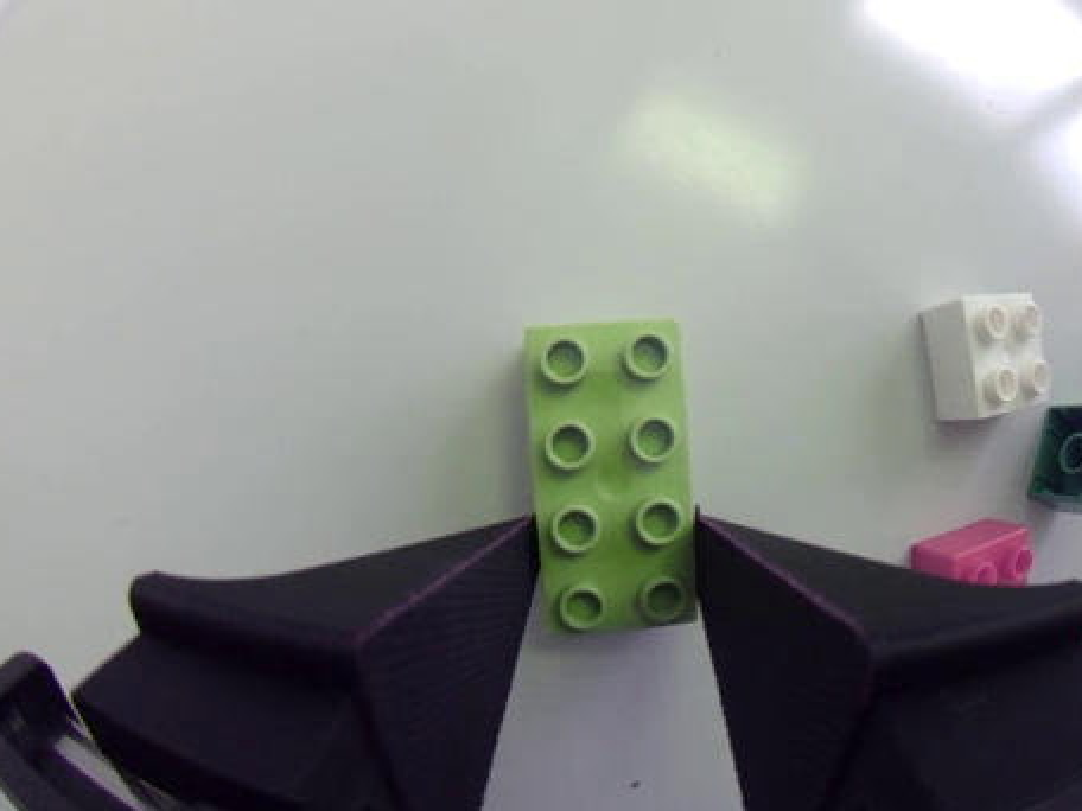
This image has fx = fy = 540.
the lime-green eight-stud plastic Duplo brick at (615, 451) breadth (centimetres)	3
sensor-to-lime-green eight-stud plastic Duplo brick at (615, 451) distance (centimetres)	10
real length of the lime-green eight-stud plastic Duplo brick at (615, 451) (centimetres)	6
